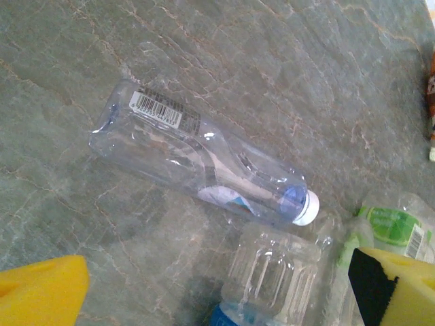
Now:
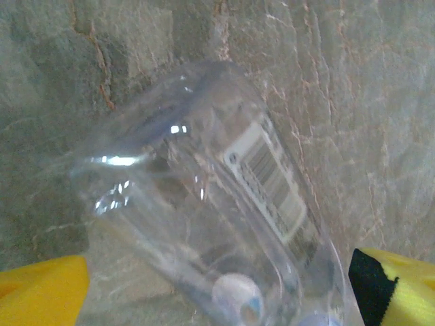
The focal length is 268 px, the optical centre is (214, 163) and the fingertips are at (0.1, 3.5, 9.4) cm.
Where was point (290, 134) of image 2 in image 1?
[194, 97]
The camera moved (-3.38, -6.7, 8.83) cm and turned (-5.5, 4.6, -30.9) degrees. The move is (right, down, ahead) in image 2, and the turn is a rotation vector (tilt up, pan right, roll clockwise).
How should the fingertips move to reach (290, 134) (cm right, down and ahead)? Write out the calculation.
In image 1: (194, 97)
Lens distortion: small
Without the rotation = (194, 97) rotated by (5.5, -4.6, 30.9) degrees = (217, 63)
Disparity in x = 217 - 290 = -73 px
Pixels from centre = 217 - 214 = 3 px
Depth = (focal length * move right - pixels from centre * move ahead) / disparity = (268 * (-3.38) - 3 * 8.83) / (-73) = (-905.84 - 26.49) / (-73) = -932.33 / (-73) = 12.8 cm
Right of the camera = (x - centre x) * depth / focal length = (290 - 214) * 12.8 / 268 = 3.6 cm
Down from the camera = (y - centre y) * depth / focal length = (134 - 163) * 12.8 / 268 = -1.4 cm
Offset = (right, down, depth) - fingertips = (3.6, -1.4, 12.8) - (0.1, 3.5, 9.4) = (3.5, -4.9, 3.4) cm
Is that point where the fingertips would close? no
